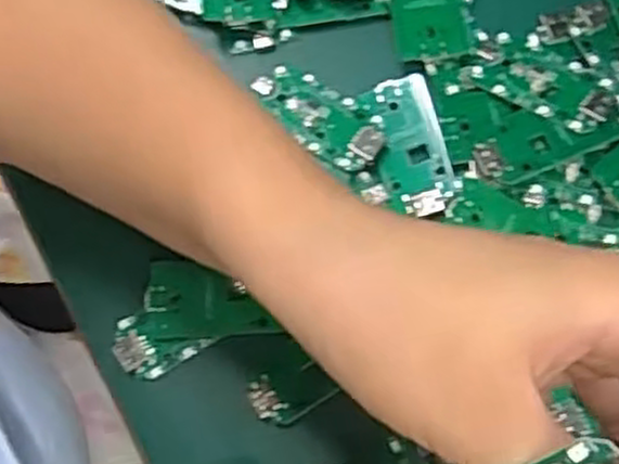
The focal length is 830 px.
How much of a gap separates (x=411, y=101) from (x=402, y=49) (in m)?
0.024

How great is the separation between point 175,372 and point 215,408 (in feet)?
0.075

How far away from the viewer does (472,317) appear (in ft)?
0.567

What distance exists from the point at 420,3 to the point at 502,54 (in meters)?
0.043

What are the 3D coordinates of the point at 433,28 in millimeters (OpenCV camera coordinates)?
(55, -90, 372)

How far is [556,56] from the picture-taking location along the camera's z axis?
1.195ft

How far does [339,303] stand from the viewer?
0.181 m

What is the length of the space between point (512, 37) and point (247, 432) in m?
0.208

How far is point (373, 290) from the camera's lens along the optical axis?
0.180m

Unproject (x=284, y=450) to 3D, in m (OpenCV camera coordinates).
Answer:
(-0.010, 0.089, 0.334)

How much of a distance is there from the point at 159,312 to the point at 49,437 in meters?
0.114

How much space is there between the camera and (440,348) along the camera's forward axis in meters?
0.171

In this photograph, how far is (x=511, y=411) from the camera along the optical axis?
17.1 cm

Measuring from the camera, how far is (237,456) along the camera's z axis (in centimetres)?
33.5

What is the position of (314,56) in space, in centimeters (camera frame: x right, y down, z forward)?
(0.3, -7.9, 38.8)

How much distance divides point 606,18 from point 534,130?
6.6cm

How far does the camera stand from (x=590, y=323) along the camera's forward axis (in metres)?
0.175

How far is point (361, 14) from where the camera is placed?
38.7cm
